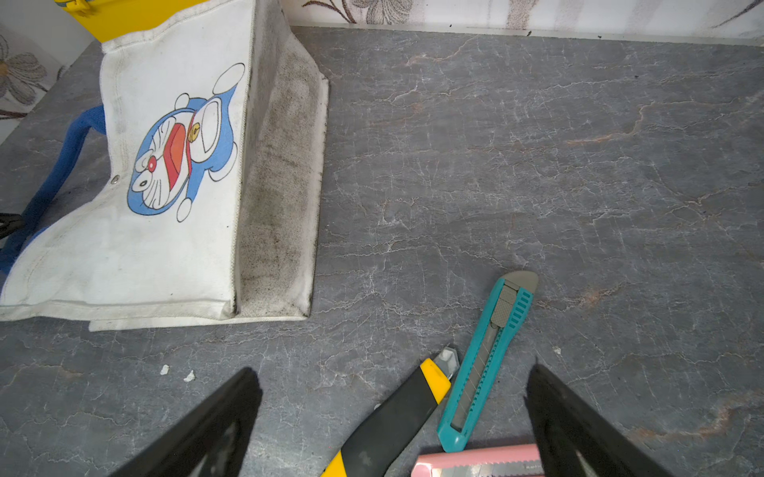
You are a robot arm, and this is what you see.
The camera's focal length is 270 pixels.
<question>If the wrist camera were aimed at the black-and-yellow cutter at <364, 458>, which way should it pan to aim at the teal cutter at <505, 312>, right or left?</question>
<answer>Right</answer>
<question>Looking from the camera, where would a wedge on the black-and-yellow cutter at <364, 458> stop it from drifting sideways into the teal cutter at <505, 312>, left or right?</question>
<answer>Right</answer>
